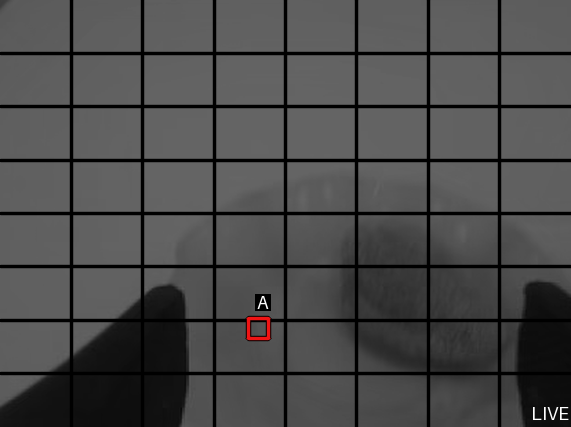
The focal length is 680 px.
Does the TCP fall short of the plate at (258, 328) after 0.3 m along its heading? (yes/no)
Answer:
no
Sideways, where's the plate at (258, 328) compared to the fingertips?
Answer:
0.051 m left
